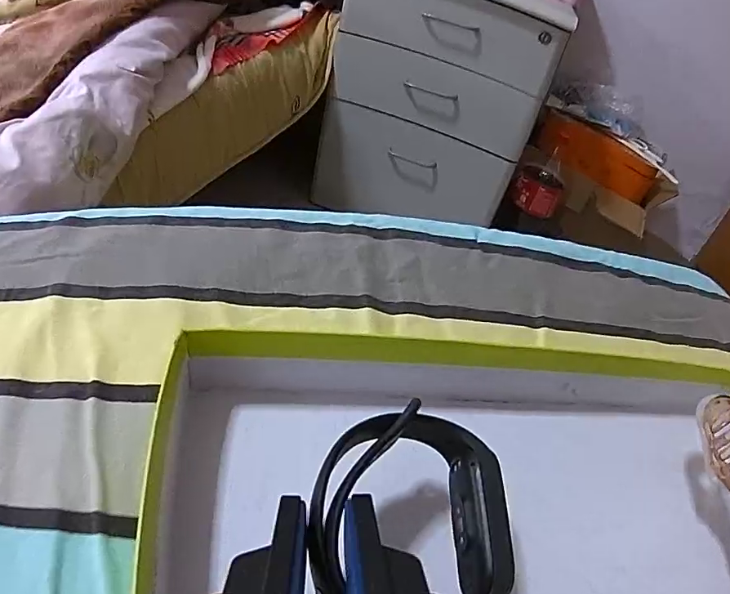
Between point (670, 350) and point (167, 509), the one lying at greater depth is point (670, 350).
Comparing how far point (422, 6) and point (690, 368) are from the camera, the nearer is point (690, 368).
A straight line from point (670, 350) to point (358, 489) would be 8.6 inches long.
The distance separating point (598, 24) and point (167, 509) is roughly 52.6 inches.
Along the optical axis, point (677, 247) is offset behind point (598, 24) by 10.5 inches.
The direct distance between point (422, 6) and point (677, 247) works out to 40.5 inches.
